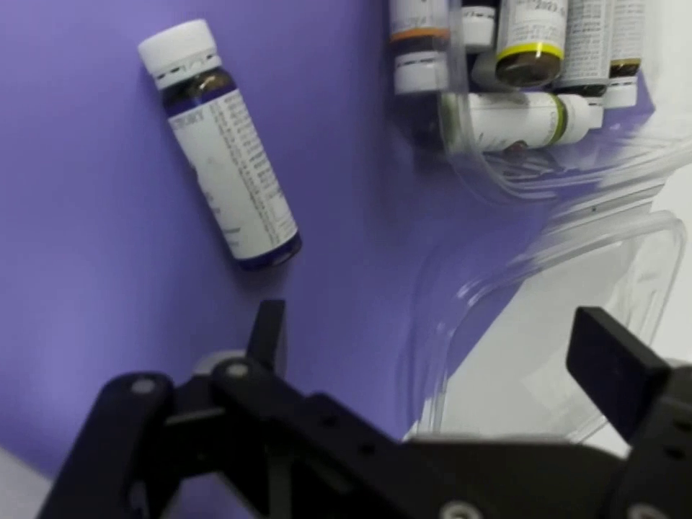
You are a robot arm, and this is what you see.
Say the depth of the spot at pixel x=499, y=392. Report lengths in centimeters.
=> 28.0 cm
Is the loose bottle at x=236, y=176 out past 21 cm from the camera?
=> No
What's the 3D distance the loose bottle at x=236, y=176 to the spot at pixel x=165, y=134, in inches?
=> 1.2 in
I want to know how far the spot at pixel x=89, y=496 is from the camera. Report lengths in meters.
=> 0.079 m
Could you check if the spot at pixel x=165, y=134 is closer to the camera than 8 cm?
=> No
